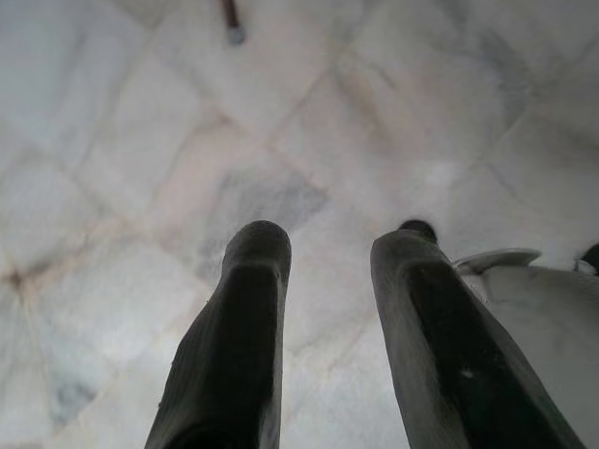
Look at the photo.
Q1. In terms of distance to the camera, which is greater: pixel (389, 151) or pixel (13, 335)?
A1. Pixel (13, 335).

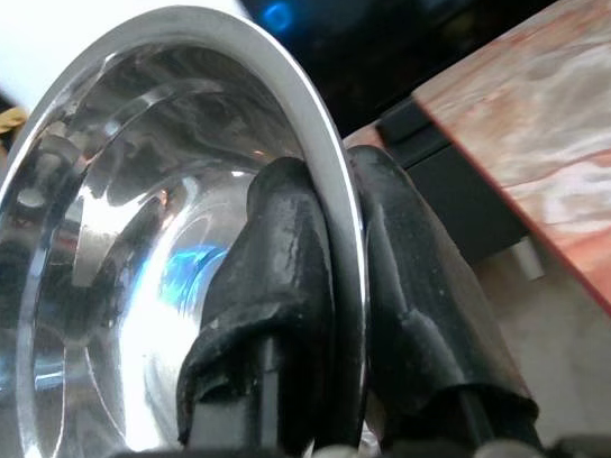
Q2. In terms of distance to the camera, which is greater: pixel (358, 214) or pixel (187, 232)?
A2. Pixel (187, 232).

